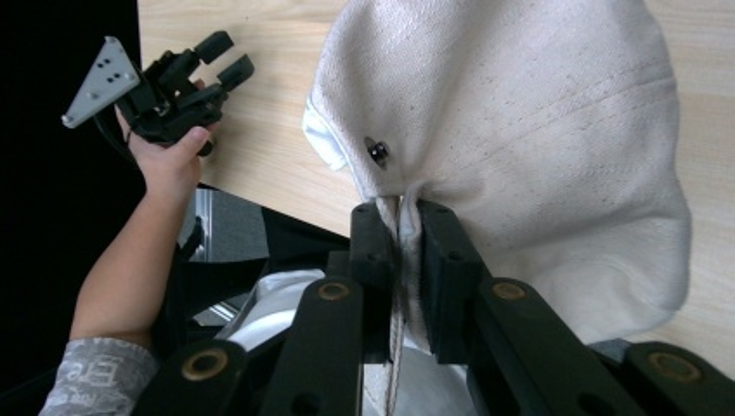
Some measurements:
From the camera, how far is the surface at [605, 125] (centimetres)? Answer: Estimated at 12.9 centimetres.
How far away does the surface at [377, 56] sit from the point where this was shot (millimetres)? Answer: Roughly 115 millimetres from the viewpoint.
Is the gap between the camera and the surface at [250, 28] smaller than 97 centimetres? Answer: Yes
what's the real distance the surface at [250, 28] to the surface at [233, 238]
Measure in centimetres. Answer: About 115.1 centimetres, straight-line.
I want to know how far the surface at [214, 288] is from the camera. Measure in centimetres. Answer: 58.4 centimetres from the camera.
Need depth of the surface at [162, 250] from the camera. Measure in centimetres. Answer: Somewhere near 46.7 centimetres.
